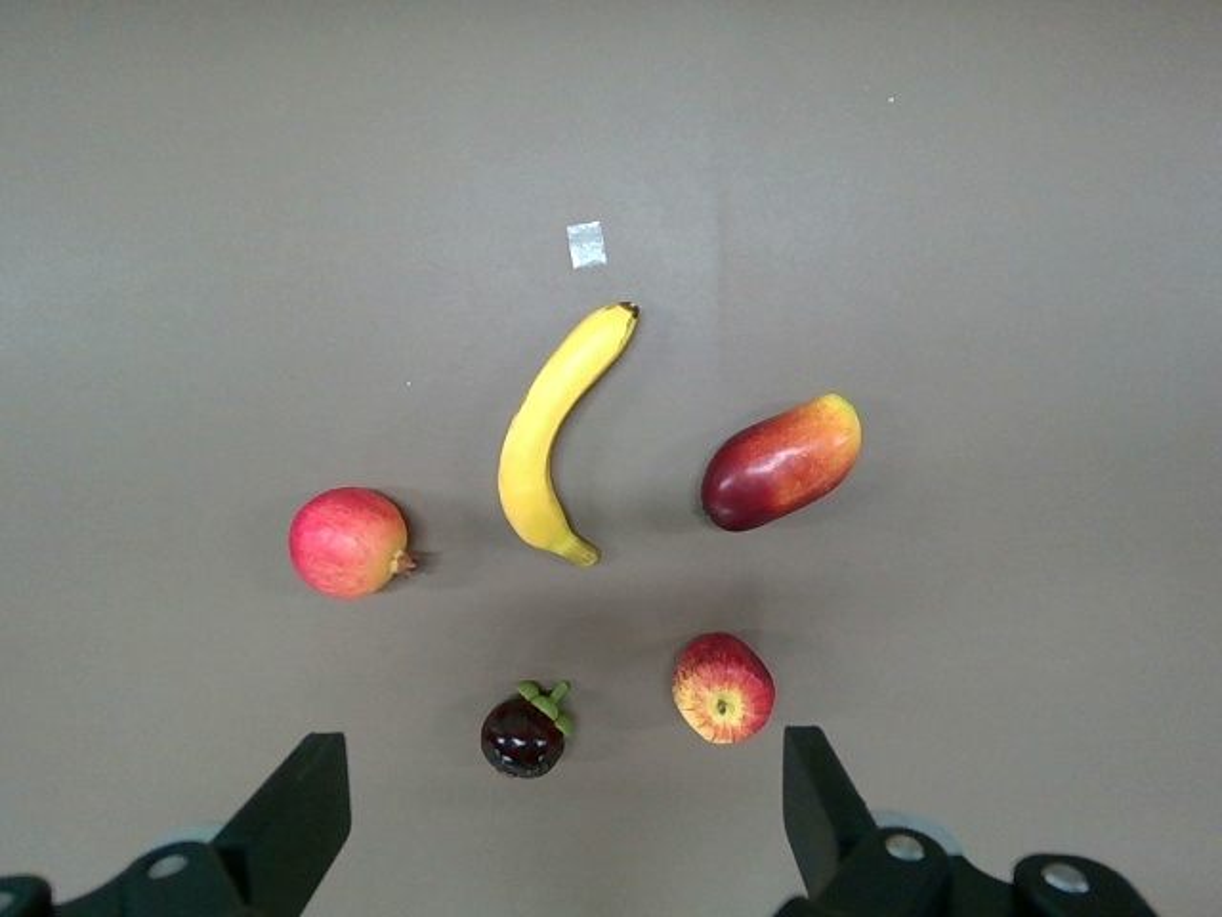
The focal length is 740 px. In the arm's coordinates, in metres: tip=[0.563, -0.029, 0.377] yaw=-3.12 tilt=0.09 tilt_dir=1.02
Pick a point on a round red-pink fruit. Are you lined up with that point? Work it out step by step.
Round red-pink fruit: at (350, 533)
Going straight down, the gripper lands at: (627, 467)
Error right in the picture ≈ -0.186 m
Error up in the picture ≈ -0.033 m
Picture right, in the arm's axes = (cos(yaw), sin(yaw)) = (cos(-3.12), sin(-3.12)) = (-1.000, -0.022)
Picture up, in the arm's axes = (-sin(yaw), cos(yaw)) = (0.022, -1.000)
Move = error right × picture right + error up × picture up = -0.186 × (-1.000, -0.022) + (-0.033) × (0.022, -1.000) = (0.185, 0.037) m
Goal = tip + move = (0.563, -0.029) + (0.185, 0.037) = (0.748, 0.008) m
Length of the move = √(0.185² + 0.037²) = 0.189 m
Lined up (within 0.02 m)? 0.189 ≥ 0.02, so no
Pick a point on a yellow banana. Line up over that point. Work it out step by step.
Yellow banana: at (531, 507)
Going straight down, the gripper lands at: (627, 467)
Error right in the picture ≈ -0.067 m
Error up in the picture ≈ -0.023 m
Picture right, in the arm's axes = (cos(yaw), sin(yaw)) = (cos(-3.12), sin(-3.12)) = (-1.000, -0.022)
Picture up, in the arm's axes = (-sin(yaw), cos(yaw)) = (0.022, -1.000)
Move = error right × picture right + error up × picture up = -0.067 × (-1.000, -0.022) + (-0.023) × (0.022, -1.000) = (0.066, 0.024) m
Goal = tip + move = (0.563, -0.029) + (0.066, 0.024) = (0.629, -0.005) m
Length of the move = √(0.066² + 0.024²) = 0.070 m
Lined up before moving (within 0.02 m)? 0.070 ≥ 0.02, so no
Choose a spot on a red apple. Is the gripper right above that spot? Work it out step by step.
Red apple: at (722, 686)
Going straight down, the gripper lands at: (627, 467)
Error right in the picture ≈ 0.064 m
Error up in the picture ≈ -0.142 m
Picture right, in the arm's axes = (cos(yaw), sin(yaw)) = (cos(-3.12), sin(-3.12)) = (-1.000, -0.022)
Picture up, in the arm's axes = (-sin(yaw), cos(yaw)) = (0.022, -1.000)
Move = error right × picture right + error up × picture up = 0.064 × (-1.000, -0.022) + (-0.142) × (0.022, -1.000) = (-0.067, 0.141) m
Goal = tip + move = (0.563, -0.029) + (-0.067, 0.141) = (0.496, 0.112) m
Length of the move = √((-0.067)² + 0.141²) = 0.156 m
Lined up (within 0.02 m)? 0.156 ≥ 0.02, so no
